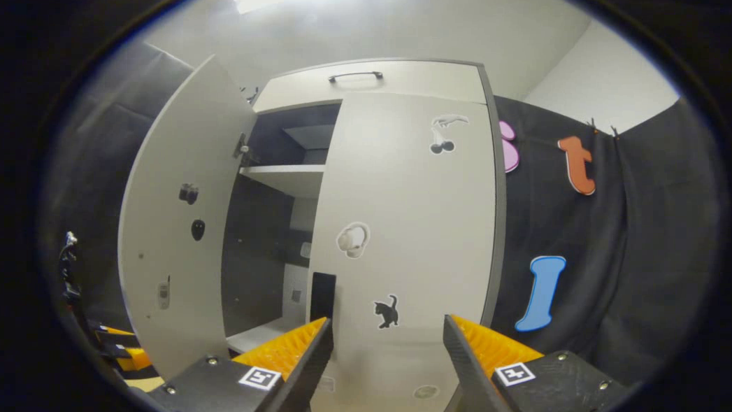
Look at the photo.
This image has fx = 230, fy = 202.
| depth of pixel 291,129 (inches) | 21.5 |
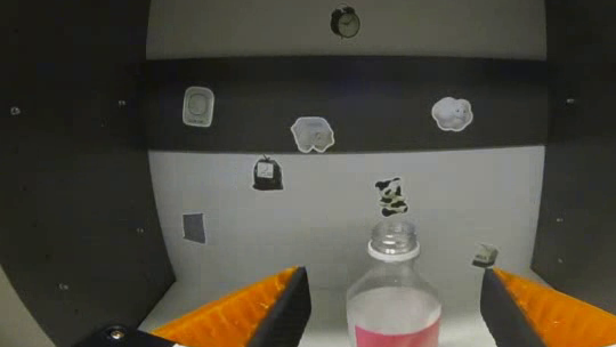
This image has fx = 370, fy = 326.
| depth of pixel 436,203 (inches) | 15.3 |
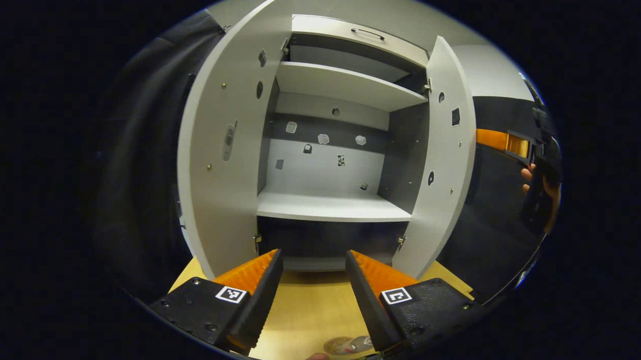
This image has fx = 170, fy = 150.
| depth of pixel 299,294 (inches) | 14.6 |
